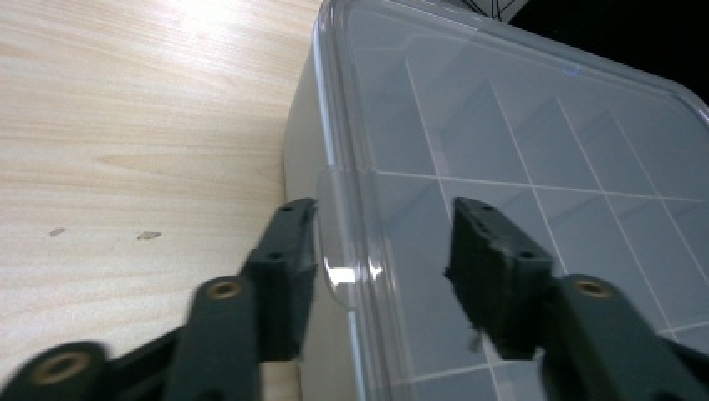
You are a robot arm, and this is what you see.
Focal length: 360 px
### Where along the depth axis is the surface at 326,69, counting from the camera, in meters?
~0.129 meters

### How far is the surface at 129,256 from where the picture was taken, in meters?
~0.154 meters

### How much farther off is the surface at 286,167 than the surface at 12,219, in meters?
~0.052 meters

### If I'm looking through this camera, how far away is the surface at 357,294, in meters?
~0.104 meters

### camera to the surface at 353,167 distance pls
In meters, please.
~0.099 meters

### Checking: how far is the surface at 114,301 from my camera right now, in meters?
~0.145 meters

